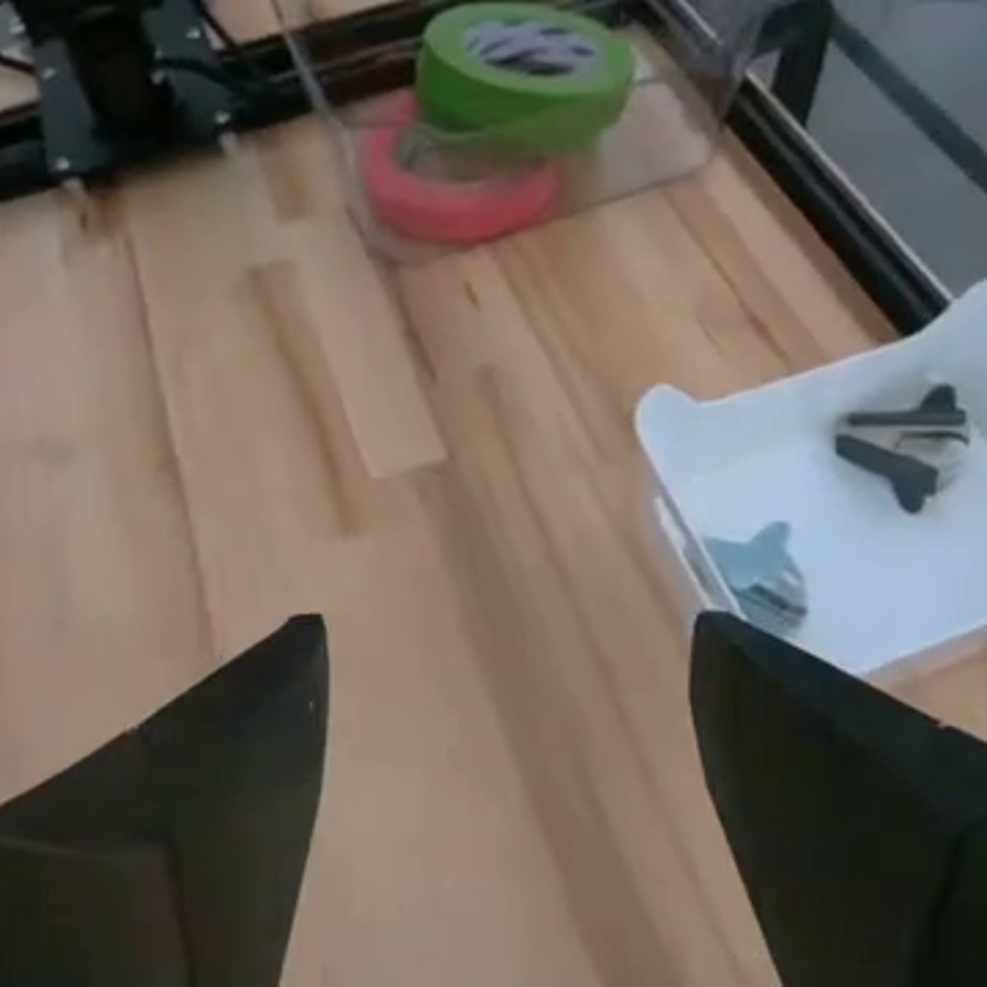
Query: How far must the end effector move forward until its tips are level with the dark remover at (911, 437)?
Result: Looks like 30.5cm.
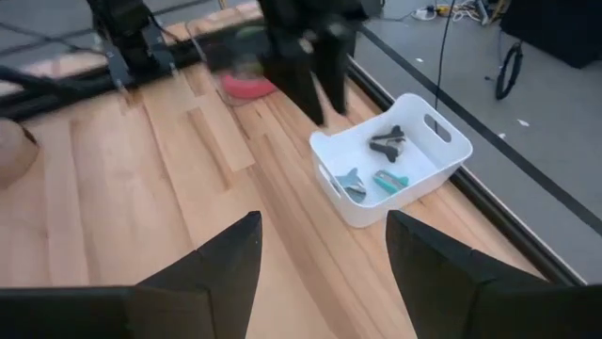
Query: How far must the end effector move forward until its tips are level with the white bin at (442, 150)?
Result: Looks like 35.0cm.
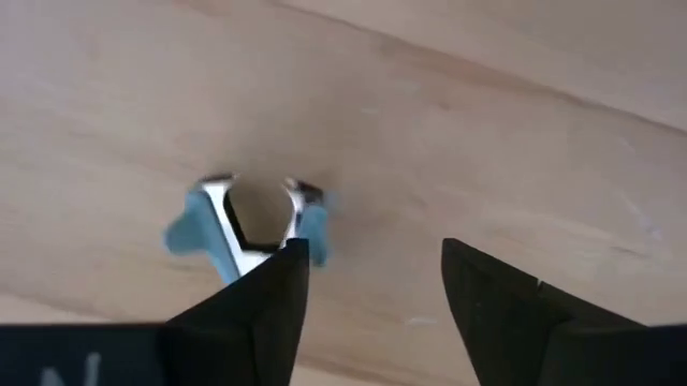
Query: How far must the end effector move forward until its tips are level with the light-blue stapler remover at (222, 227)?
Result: Looks like 1.3cm.
